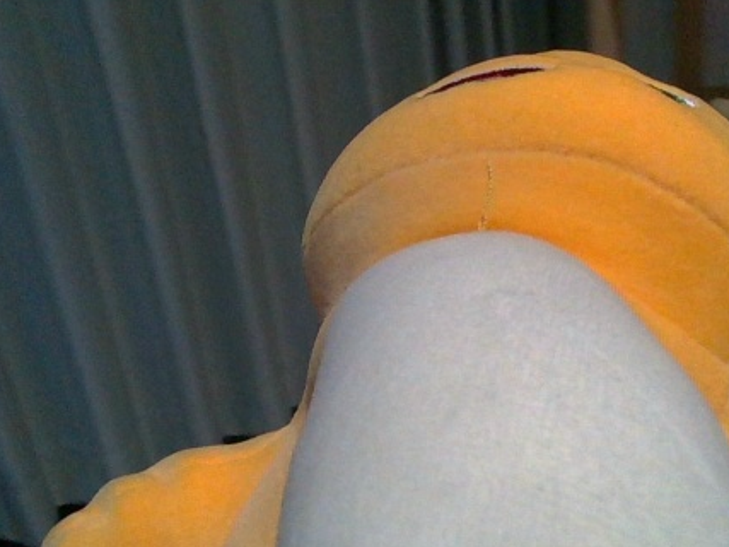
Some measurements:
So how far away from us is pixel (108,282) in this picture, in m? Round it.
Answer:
approximately 1.15m
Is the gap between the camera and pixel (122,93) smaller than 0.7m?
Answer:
no
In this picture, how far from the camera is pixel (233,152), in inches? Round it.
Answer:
approximately 47in
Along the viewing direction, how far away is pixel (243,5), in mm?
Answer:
approximately 1154mm
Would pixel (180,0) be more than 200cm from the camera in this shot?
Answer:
no
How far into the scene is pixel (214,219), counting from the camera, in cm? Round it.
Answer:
approximately 121cm
